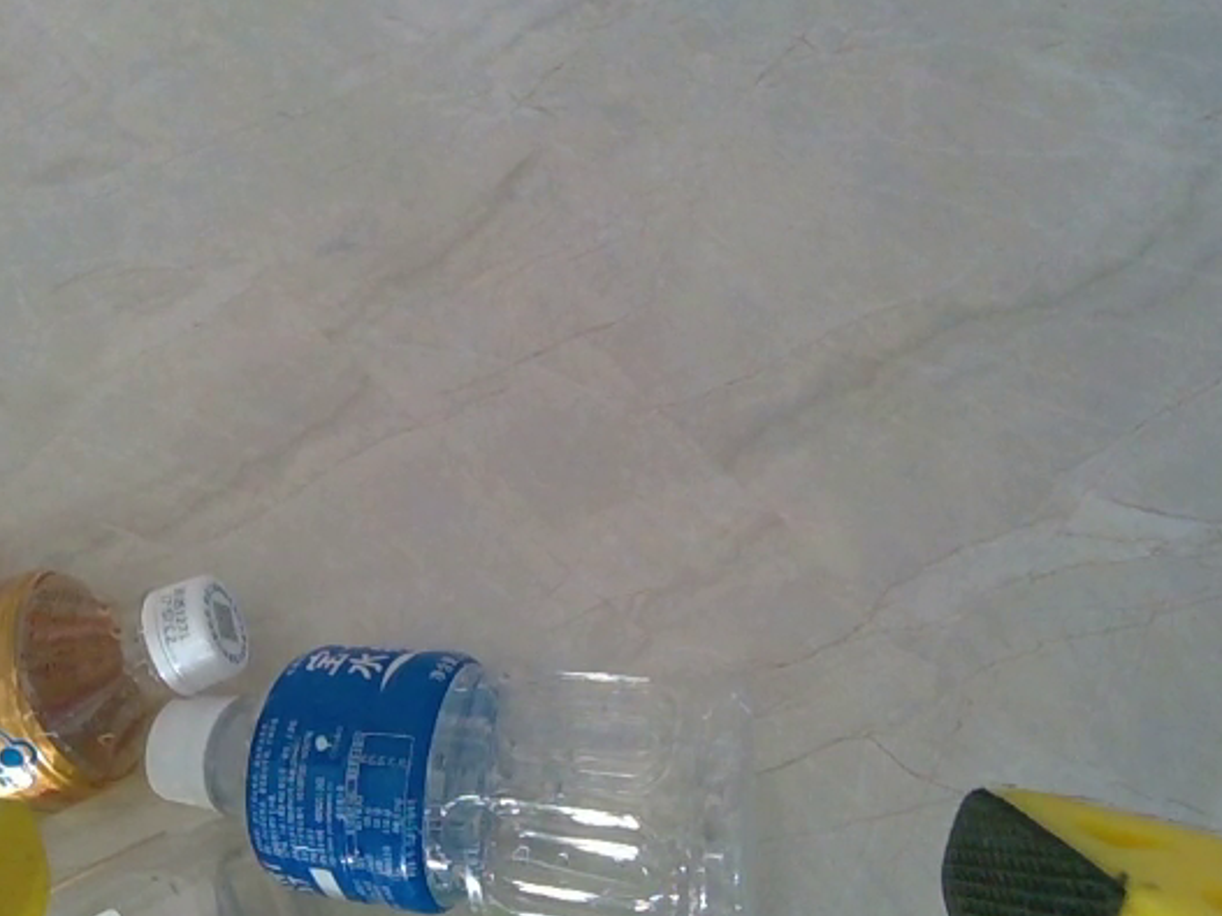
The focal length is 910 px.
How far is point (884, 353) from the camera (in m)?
0.278
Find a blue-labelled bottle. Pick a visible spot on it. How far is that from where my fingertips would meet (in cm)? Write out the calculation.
Where the fingertips would meet: at (495, 842), depth: about 9.3 cm
Blue-labelled bottle: at (406, 780), depth: about 20.7 cm
Forward = object depth - fingertip depth = 20.7 - 9.3 = 11.4 cm
Right of the fingertips: about -1.8 cm
Down from the fingertips: about 2.9 cm
Distance = sqrt(forward^2 + right^2 + down^2) = sqrt(11.4^2 + (-1.8)^2 + 2.9^2) = 11.9 cm
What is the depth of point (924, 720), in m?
0.250
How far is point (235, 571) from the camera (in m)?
0.294
